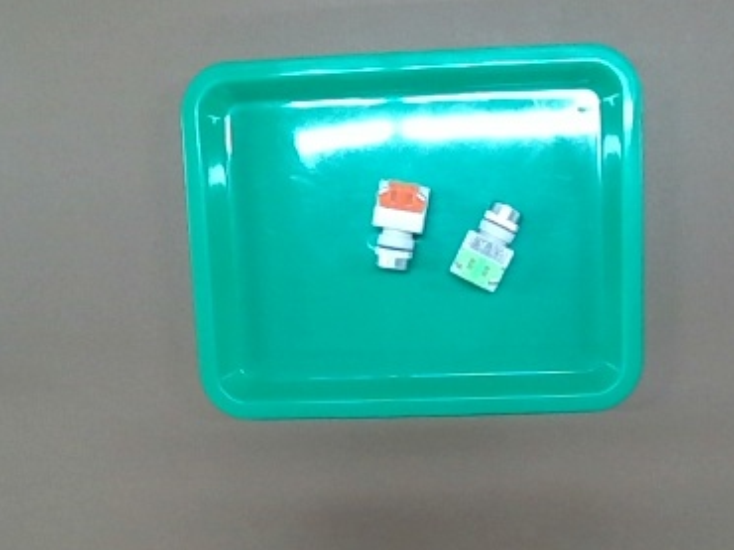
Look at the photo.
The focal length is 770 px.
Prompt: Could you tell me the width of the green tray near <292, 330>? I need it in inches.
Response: 13.1 in or so.

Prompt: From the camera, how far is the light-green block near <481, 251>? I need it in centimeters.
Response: The camera is 55.7 cm from the light-green block near <481, 251>.

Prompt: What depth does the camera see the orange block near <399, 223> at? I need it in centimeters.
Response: The orange block near <399, 223> sits about 55.4 cm away.

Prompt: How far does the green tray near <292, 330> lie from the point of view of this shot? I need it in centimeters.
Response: It's roughly 60.1 cm from the lens.

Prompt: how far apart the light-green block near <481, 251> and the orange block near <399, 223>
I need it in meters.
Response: Around 0.062 m, point to point.

